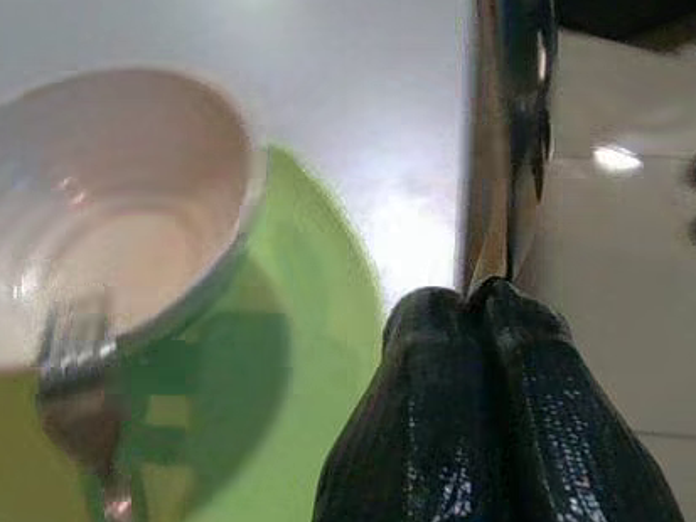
> The fork located at x=81, y=396 is how far from the camera?
About 23.4cm
> i need the depth for pixel x=51, y=246
About 31.5cm
> Need depth of pixel x=519, y=384 from the camera.
About 6.8cm
> how far is it the fork located at x=81, y=396 to pixel x=245, y=324
About 9.0cm
> Identify the one closer to the camera: pixel x=307, y=224 or pixel x=383, y=383.
Pixel x=383, y=383
